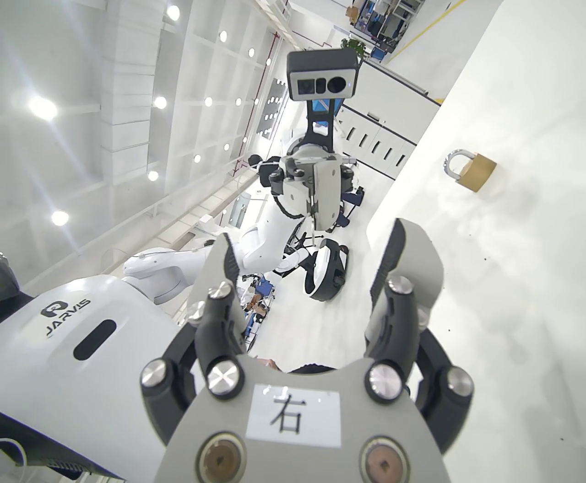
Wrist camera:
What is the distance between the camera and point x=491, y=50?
Approximately 0.37 meters.
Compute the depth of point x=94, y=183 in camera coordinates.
Roughly 3.12 meters.
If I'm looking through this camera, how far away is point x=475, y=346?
Point x=475, y=346 sits about 0.22 meters away.
